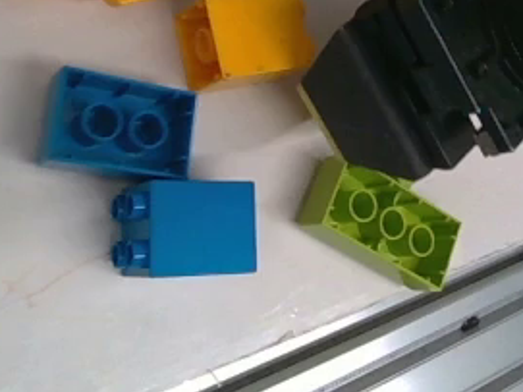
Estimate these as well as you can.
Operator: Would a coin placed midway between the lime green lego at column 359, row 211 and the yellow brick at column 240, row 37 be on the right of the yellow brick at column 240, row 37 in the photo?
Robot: Yes
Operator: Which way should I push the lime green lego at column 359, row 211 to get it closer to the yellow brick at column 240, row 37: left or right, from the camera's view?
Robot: Left
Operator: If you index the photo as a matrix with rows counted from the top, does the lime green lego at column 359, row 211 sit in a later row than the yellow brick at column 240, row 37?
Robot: Yes
